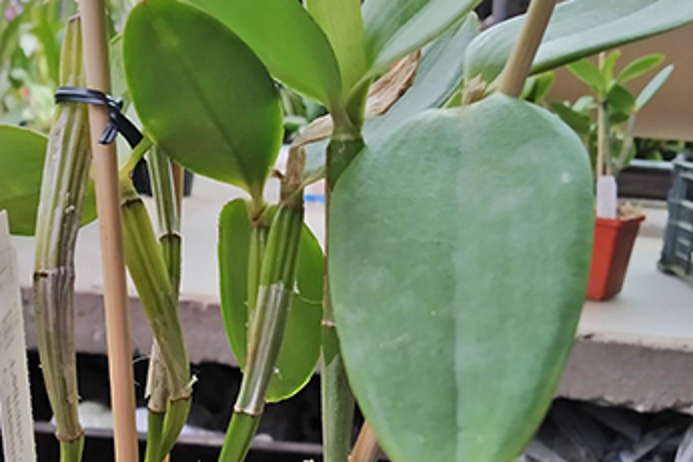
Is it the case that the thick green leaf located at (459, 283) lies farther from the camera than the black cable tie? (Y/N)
N.
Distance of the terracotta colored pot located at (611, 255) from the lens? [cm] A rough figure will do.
~120 cm.
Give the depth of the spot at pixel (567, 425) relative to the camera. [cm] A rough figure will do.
~117 cm.
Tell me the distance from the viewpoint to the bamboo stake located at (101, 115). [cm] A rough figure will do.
~44 cm.
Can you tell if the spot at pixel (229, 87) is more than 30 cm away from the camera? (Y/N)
Y.
